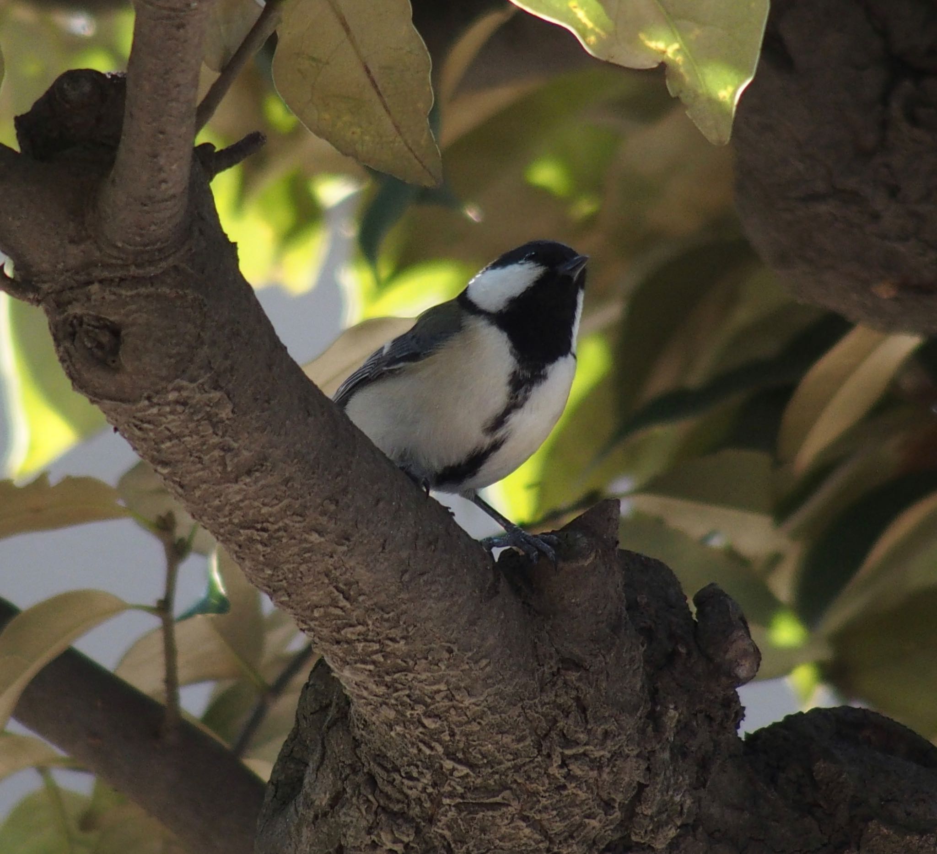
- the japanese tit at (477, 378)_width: 54 millimeters
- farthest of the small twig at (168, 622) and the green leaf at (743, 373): The green leaf
